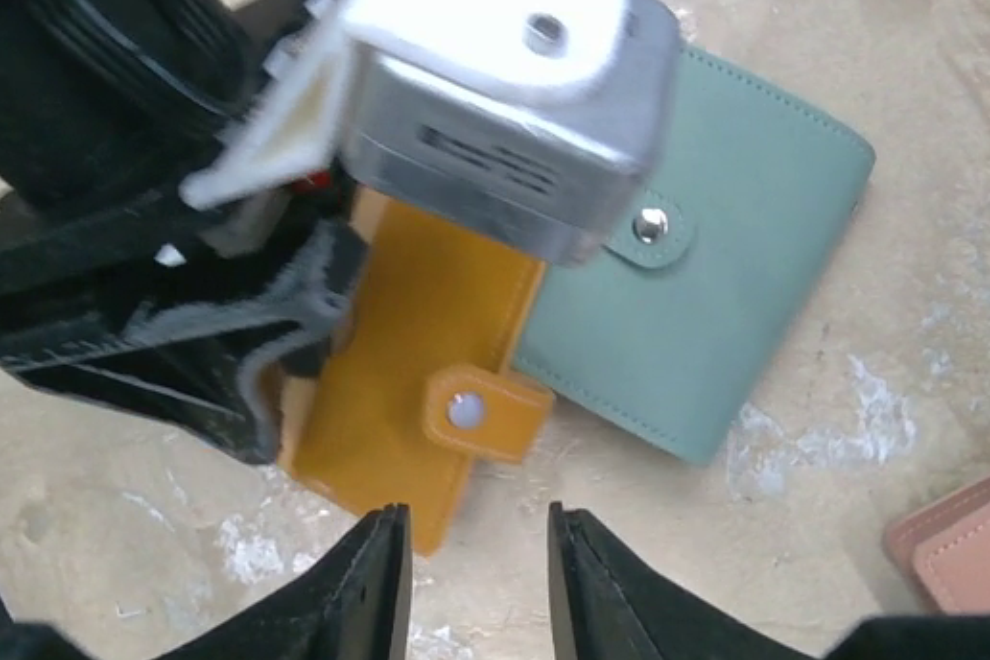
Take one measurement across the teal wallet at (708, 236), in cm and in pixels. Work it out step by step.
Real size ≈ 10.5 cm
Endpoints: (601, 415), (793, 95)
Size in pixels = √((793 - 601)² + (415 - 95)²) = 373 px
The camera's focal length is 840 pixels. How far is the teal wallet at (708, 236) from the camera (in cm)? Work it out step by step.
Distance = focal length × real size / size in pixels = 840 × 10.5 / 373 = 23.6 cm
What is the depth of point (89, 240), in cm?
14.9
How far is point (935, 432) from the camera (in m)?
0.25
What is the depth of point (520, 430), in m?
0.22
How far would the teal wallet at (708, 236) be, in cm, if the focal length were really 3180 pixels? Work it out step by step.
Distance = focal length × real size / size in pixels = 3180 × 10.5 / 373 = 89.5 cm
